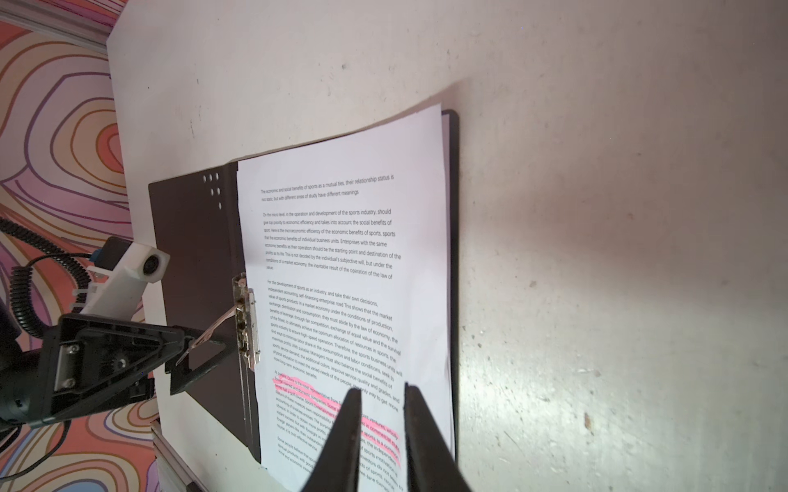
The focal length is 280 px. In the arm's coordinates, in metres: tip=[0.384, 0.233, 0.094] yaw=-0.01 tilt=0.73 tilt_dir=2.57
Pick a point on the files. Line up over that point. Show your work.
Files: pixel (341, 255)
Spot straight below the gripper: (461, 327)
Error right in the picture ≈ -0.091 m
Error up in the picture ≈ 0.032 m
Picture right, in the arm's axes = (cos(yaw), sin(yaw)) = (cos(-0.01), sin(-0.01)) = (1.000, -0.010)
Picture up, in the arm's axes = (-sin(yaw), cos(yaw)) = (0.010, 1.000)
Move = error right · picture right + error up · picture up = -0.091 · (1.000, -0.010) + 0.032 · (0.010, 1.000) = (-0.091, 0.033) m
New position = tip + move = (0.384, 0.233) + (-0.091, 0.033) = (0.293, 0.266) m
Length of the move = √((-0.091)² + 0.033²) = 0.097 m
Already lined up (within 0.02 m)? 0.097 ≥ 0.02, so no
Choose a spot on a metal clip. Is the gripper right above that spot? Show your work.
Metal clip: pixel (247, 328)
Spot straight below the gripper: (461, 327)
Error right in the picture ≈ -0.223 m
Error up in the picture ≈ -0.049 m
Picture right, in the arm's axes = (cos(yaw), sin(yaw)) = (cos(-0.01), sin(-0.01)) = (1.000, -0.010)
Picture up, in the arm's axes = (-sin(yaw), cos(yaw)) = (0.010, 1.000)
Move = error right · picture right + error up · picture up = -0.223 · (1.000, -0.010) + (-0.049) · (0.010, 1.000) = (-0.223, -0.047) m
New position = tip + move = (0.384, 0.233) + (-0.223, -0.047) = (0.161, 0.186) m
Length of the move = √((-0.223)² + (-0.047)²) = 0.228 m
Lined up (within 0.02 m)? 0.228 ≥ 0.02, so no
